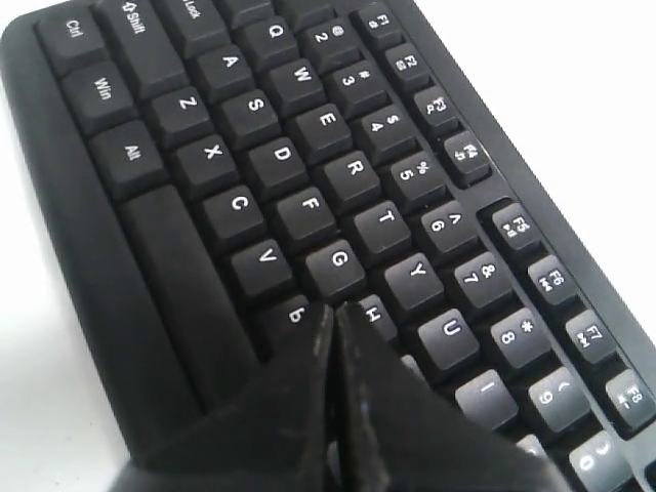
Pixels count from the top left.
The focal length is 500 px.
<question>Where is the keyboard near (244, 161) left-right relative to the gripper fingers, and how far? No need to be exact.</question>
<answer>left by 1 in</answer>
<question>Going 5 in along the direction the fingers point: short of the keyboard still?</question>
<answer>no</answer>
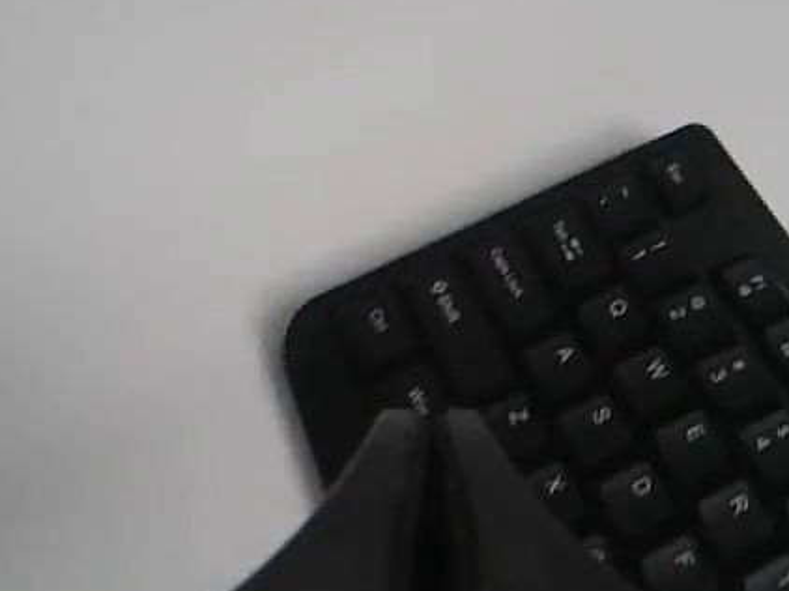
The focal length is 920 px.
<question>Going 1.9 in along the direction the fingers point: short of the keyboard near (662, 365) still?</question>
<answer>yes</answer>
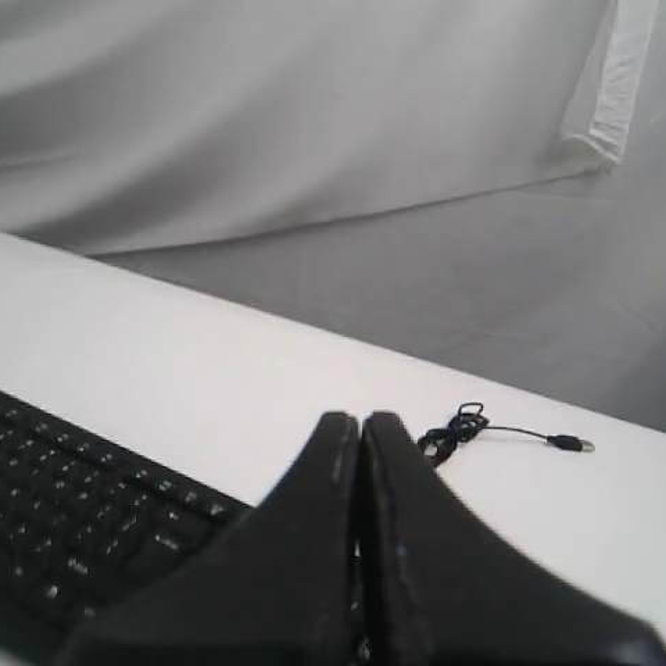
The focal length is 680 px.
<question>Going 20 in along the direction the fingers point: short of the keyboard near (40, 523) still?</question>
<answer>no</answer>
